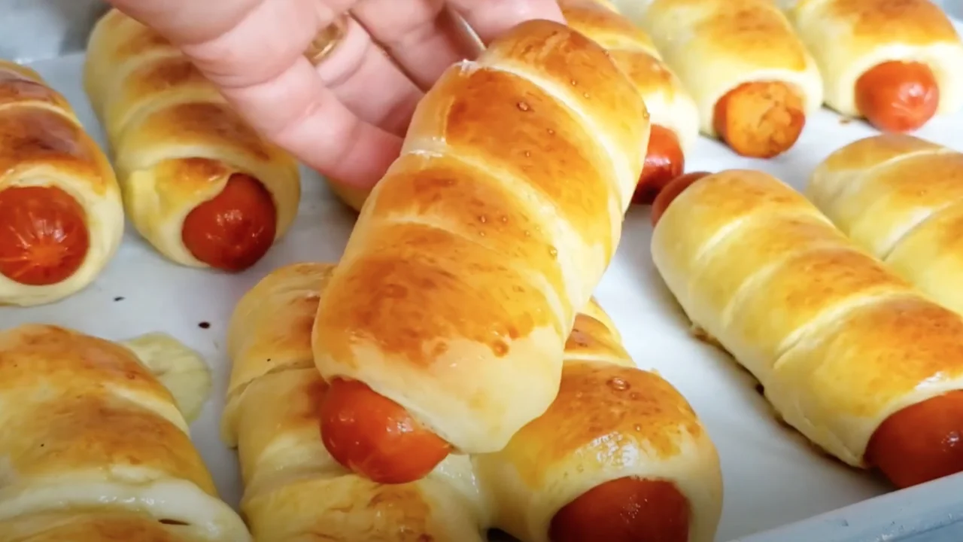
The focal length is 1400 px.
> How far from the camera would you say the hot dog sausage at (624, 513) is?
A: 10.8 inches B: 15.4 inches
A: 10.8 inches
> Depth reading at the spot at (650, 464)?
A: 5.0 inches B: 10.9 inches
B: 10.9 inches
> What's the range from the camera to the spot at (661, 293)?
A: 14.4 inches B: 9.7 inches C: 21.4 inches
A: 14.4 inches
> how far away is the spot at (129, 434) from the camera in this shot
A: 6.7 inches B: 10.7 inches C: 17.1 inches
B: 10.7 inches
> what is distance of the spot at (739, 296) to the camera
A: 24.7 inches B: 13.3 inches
B: 13.3 inches
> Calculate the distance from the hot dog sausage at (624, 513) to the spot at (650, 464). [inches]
0.4 inches.
